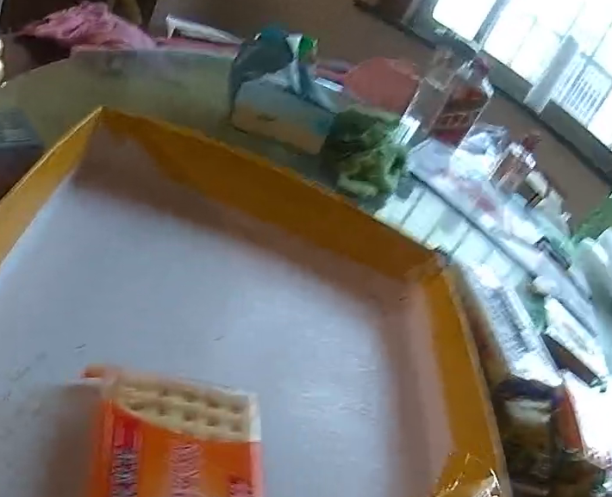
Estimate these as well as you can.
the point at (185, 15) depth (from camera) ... 1825 millimeters
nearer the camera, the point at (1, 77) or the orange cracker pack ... the orange cracker pack
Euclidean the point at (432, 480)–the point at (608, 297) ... 667 millimeters
